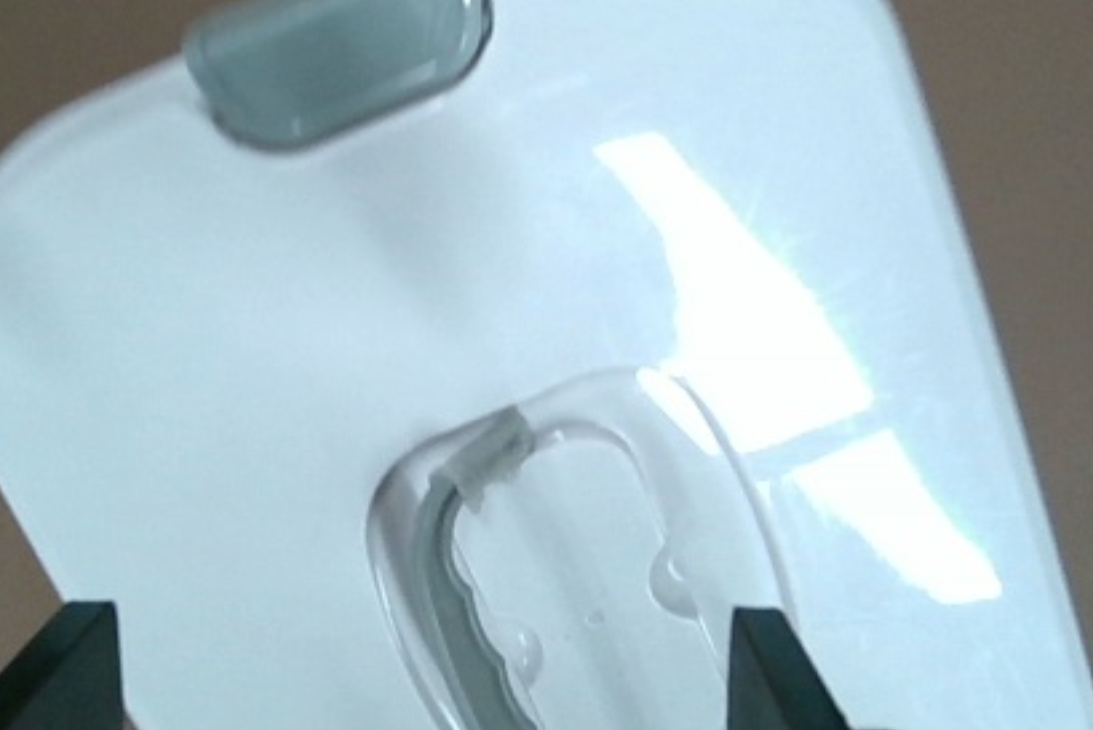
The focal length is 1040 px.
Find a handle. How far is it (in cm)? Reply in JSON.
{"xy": [477, 629], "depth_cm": 27.0}
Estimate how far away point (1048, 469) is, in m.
0.433
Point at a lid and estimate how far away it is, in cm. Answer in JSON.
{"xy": [292, 338], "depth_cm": 24.5}
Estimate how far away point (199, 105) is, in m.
0.224
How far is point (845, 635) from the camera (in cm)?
28.6
